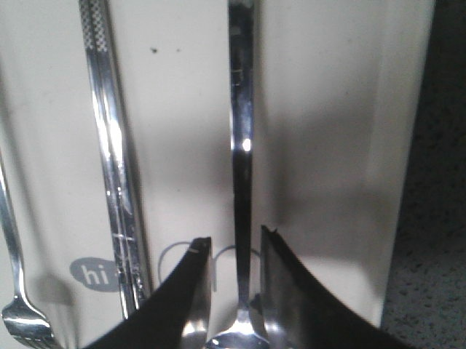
fingertips to the spoon at (242, 336), forward component along the approach axis only? Tell me briefly. -> About 1.9 cm.
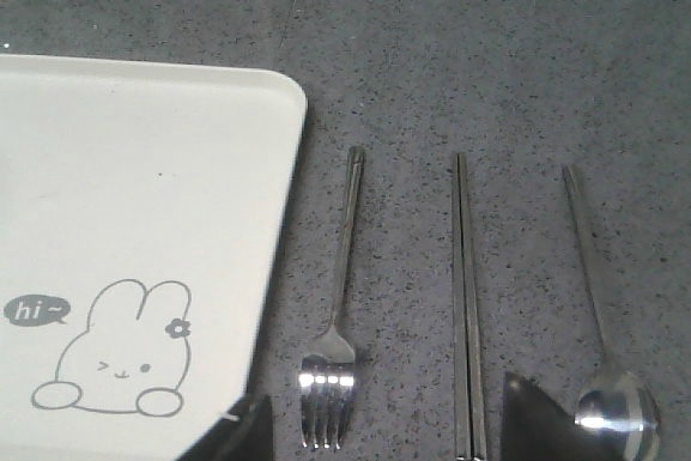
fingertips to the silver fork at (328, 374), forward component along the approach axis only? Tell me briefly. -> About 14.4 cm.
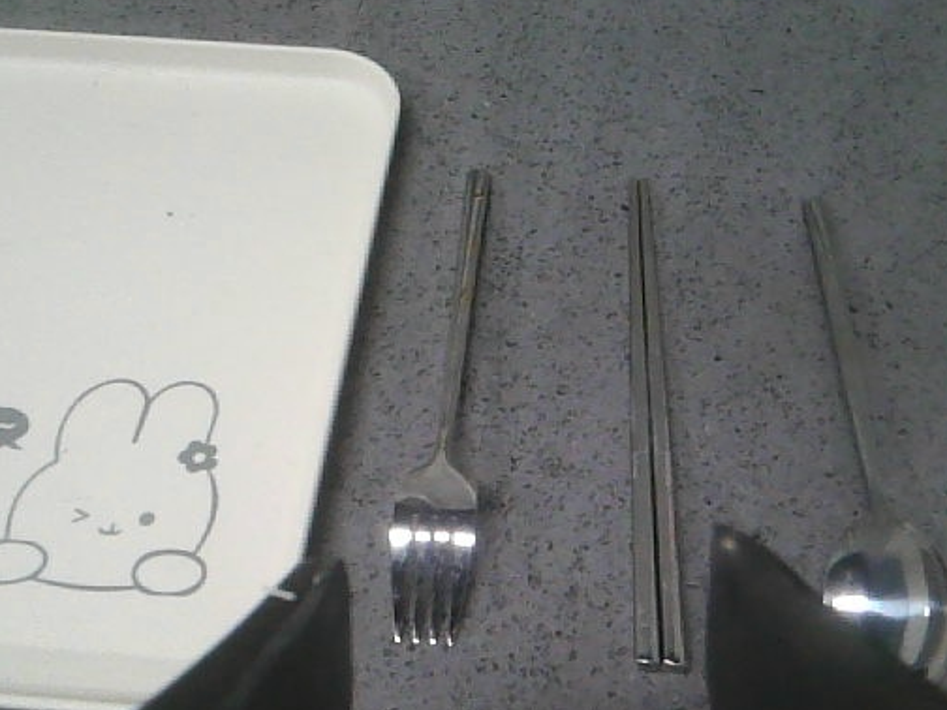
fingertips to the oval-bowled metal spoon at (887, 583), forward component along the approach axis only? Tell me briefly. -> About 13.1 cm.
